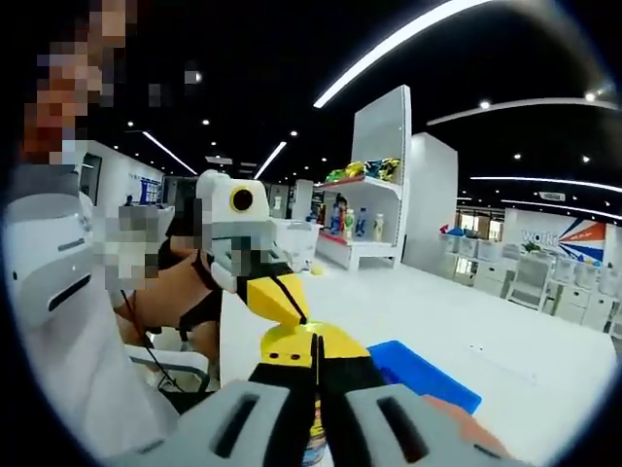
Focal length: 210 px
Which object lies further away from the lens, point (400, 254) or the blue box at (428, 375)?
Answer:
Point (400, 254).
What is the distance between the camera and point (295, 237)? In m, please.
Answer:
1.1 m.
how far away is point (374, 240) from point (400, 254)
In m, please.
Answer:
0.2 m.
How far from the camera would you say point (432, 269) is? In m, please.
Answer:
2.6 m.
Give me the range from the camera to point (374, 240). In m, please.
Answer:
1.3 m.
